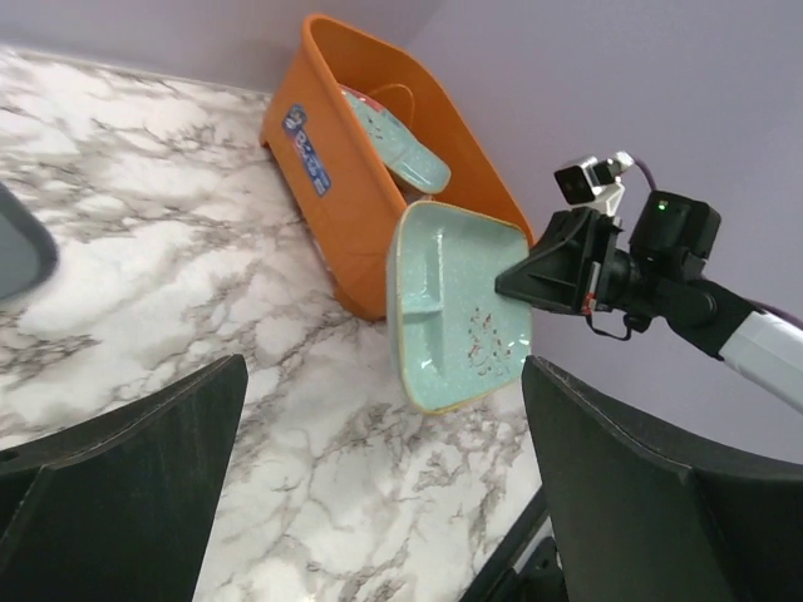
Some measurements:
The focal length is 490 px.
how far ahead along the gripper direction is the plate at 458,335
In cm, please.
about 13.7 cm
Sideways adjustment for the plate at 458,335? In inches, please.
1.8 in to the right
